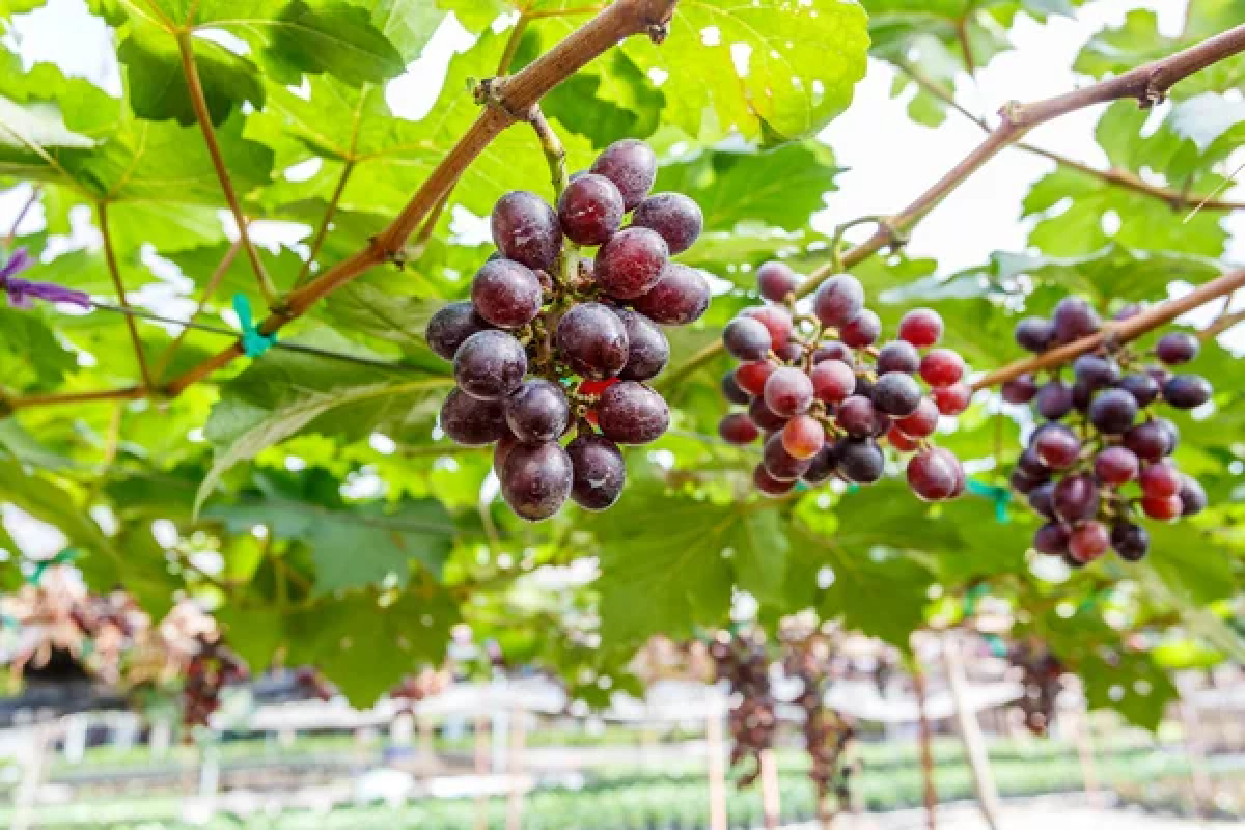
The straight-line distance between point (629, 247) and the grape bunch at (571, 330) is 3.0 centimeters.
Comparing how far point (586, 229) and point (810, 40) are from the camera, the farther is point (810, 40).
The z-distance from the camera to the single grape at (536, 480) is 36.8 centimeters.
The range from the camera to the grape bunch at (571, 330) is 36.9 centimeters.
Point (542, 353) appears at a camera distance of 39.2 centimeters.
